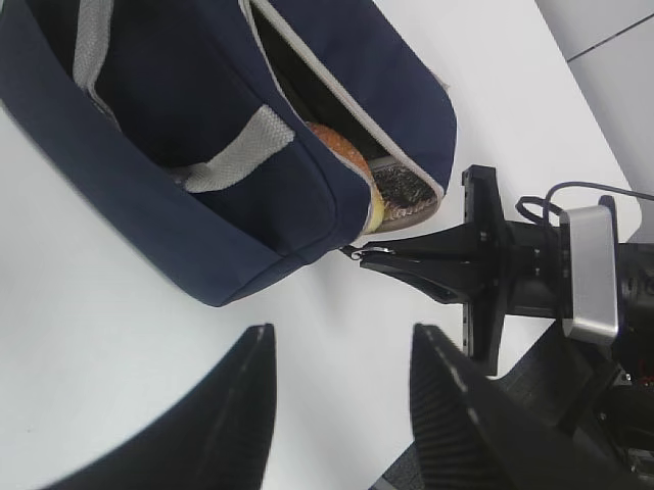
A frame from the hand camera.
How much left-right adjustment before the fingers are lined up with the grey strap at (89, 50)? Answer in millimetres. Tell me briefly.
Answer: 119 mm to the left or so.
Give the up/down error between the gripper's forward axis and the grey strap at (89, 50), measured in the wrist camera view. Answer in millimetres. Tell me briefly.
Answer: About 68 mm up.
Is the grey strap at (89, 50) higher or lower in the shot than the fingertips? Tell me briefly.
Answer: The grey strap at (89, 50) is higher in the shot.
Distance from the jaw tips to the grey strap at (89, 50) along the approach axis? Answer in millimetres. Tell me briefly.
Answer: The grey strap at (89, 50) is 160 mm ahead.
